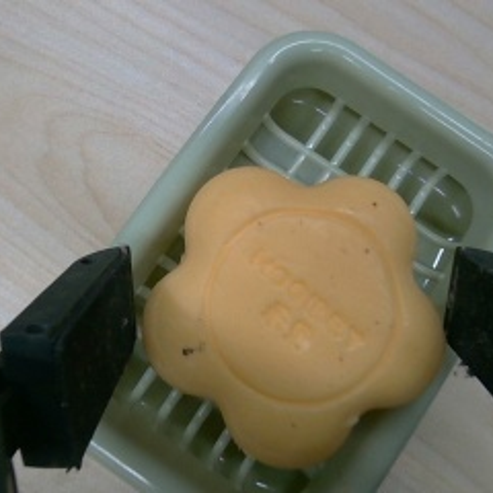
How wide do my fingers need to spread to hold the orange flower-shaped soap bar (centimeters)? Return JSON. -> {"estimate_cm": 5.2}
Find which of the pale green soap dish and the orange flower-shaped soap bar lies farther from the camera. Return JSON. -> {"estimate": "pale green soap dish"}
